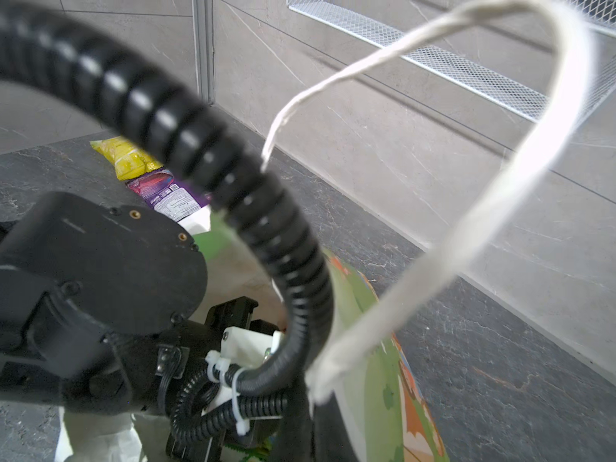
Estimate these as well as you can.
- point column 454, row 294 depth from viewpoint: 48 cm.
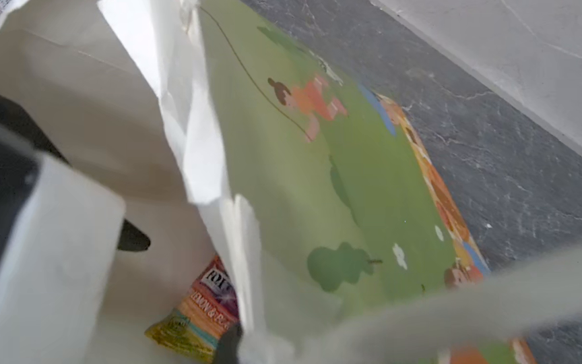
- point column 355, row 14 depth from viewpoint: 51 cm.
